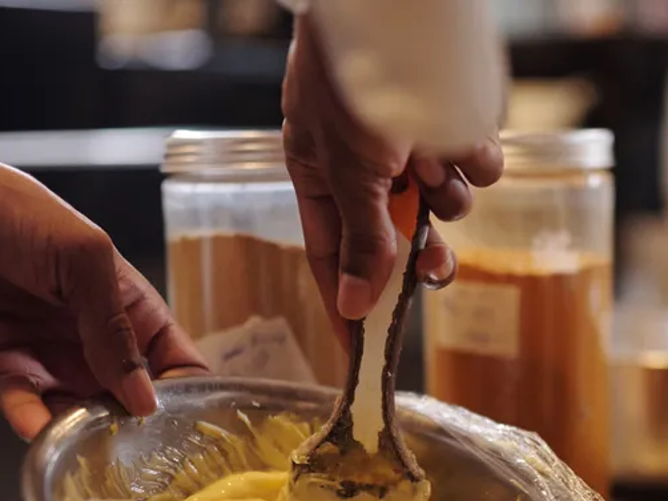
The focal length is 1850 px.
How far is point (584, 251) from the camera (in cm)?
115.1
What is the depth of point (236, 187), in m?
1.068
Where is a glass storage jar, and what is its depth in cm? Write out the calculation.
Location: (532, 296)
Edge pixels: (526, 428), (542, 133)
Apparent span = √((542 - 526)² + (428 - 133)²) = 295 px
True span ≈ 17.9 cm
Depth = focal length · true span / apparent span = 1850 · 17.9 / 295 = 112.3 cm
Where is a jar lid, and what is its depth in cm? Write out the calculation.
Location: (222, 152)
Edge pixels: (164, 152), (284, 152)
Apparent span = 284 - 164 = 120 px
True span ≈ 6.8 cm
Depth = focal length · true span / apparent span = 1850 · 6.8 / 120 = 104.8 cm
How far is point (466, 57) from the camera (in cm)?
68.8
